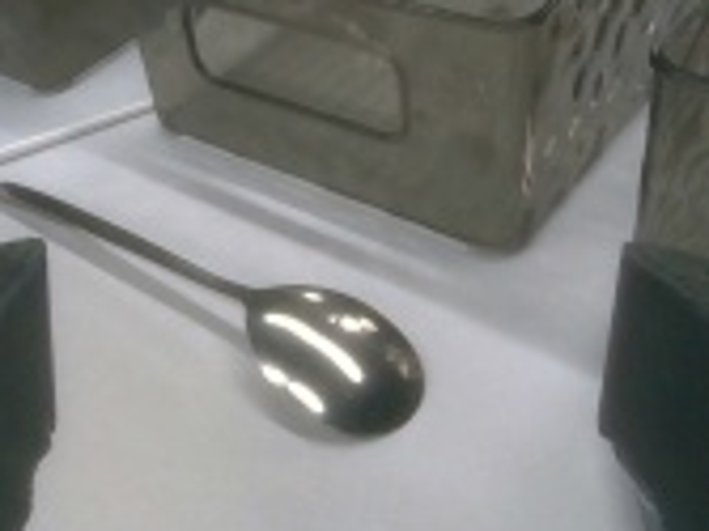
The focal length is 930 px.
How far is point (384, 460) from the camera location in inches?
8.96

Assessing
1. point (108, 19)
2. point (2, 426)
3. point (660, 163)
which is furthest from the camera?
point (108, 19)

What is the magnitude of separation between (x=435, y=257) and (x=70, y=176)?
0.14 m

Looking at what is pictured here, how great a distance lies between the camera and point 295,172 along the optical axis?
310mm

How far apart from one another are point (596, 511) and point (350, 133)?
0.418ft

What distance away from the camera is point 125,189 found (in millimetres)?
317

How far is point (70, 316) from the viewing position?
0.889 ft

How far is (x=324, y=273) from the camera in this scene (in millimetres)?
278

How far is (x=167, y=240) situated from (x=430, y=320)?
3.58 inches

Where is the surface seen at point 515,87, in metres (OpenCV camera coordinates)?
(0.040, -0.045, 0.239)

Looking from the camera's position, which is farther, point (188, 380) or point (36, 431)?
point (188, 380)

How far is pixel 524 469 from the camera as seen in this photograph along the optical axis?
0.22 metres

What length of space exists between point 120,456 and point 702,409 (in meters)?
0.17

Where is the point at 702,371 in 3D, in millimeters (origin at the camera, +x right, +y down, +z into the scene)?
(31, 9, 87)

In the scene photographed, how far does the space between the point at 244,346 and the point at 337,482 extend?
5.3 cm

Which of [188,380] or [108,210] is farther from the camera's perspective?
[108,210]

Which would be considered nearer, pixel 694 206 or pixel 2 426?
pixel 2 426

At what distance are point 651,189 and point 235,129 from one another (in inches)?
5.65

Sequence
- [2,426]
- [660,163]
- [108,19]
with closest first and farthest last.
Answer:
[2,426]
[660,163]
[108,19]

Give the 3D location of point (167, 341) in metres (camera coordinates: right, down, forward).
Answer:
(-0.054, 0.022, 0.261)

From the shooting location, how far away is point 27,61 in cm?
36.2

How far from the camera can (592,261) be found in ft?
0.90

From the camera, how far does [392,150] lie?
0.899 feet
